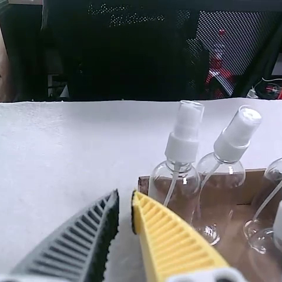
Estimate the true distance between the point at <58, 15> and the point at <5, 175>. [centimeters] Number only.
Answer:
31.3
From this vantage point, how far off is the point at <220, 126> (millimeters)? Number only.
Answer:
461
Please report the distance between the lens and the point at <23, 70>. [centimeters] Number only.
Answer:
149.8
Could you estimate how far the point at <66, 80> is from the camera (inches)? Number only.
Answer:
25.3
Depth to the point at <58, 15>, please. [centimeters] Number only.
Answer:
49.0
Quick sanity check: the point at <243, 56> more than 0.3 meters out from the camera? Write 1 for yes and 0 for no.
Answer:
1
